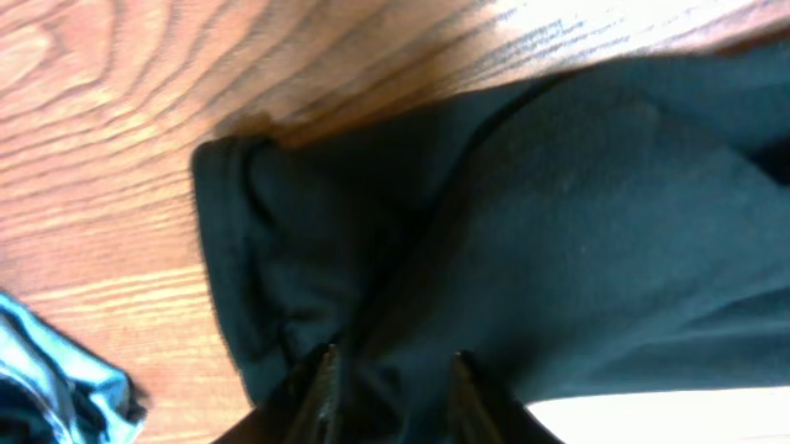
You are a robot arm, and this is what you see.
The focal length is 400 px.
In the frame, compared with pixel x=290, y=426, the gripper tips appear higher.
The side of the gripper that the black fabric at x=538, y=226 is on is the right.
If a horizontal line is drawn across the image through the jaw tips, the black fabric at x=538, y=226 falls above it.
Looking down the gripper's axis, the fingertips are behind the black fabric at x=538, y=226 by 3 cm.
